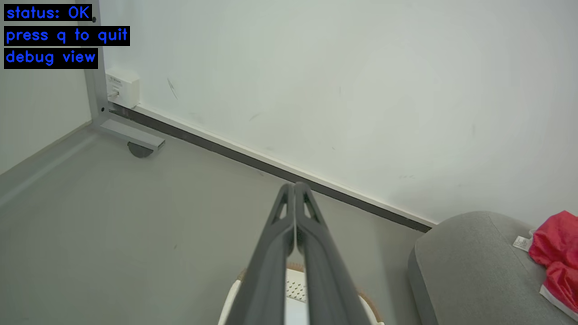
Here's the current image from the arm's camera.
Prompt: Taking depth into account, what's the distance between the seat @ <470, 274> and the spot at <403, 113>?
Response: 44.1 cm

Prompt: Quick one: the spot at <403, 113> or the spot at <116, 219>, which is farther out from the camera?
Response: the spot at <403, 113>

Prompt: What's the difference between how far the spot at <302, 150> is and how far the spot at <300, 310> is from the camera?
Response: 29.6 cm

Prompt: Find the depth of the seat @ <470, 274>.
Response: 47.6 cm

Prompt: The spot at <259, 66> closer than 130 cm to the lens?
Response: yes

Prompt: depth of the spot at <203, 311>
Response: 43.9 cm

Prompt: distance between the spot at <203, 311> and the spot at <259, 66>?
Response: 60.5 cm

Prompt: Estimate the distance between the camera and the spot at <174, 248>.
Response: 50.5 cm

